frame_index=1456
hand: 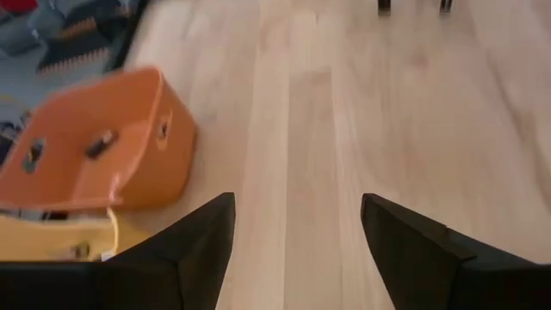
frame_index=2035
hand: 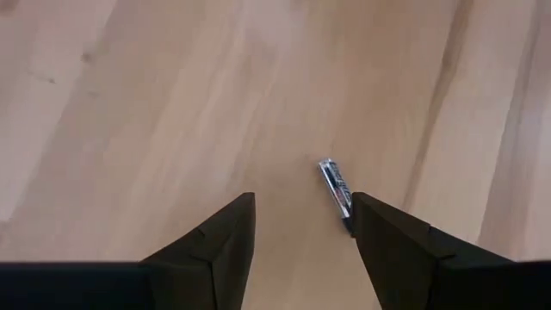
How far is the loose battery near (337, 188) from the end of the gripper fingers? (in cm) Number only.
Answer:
4.4
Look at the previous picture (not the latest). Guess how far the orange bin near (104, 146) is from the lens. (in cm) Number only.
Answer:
37.9
